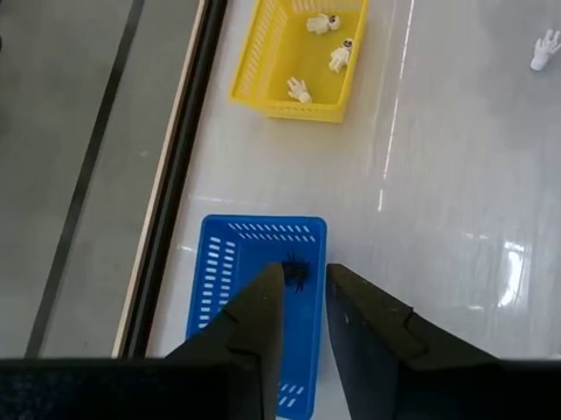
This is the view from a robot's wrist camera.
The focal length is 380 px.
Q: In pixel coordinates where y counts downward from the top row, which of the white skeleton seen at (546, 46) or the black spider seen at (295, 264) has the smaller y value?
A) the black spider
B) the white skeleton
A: B
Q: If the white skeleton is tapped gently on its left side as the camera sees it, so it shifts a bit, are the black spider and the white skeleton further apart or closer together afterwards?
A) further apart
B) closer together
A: A
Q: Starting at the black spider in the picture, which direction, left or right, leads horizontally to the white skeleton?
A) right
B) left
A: A
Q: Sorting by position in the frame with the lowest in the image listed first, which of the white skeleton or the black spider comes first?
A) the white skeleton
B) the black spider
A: B
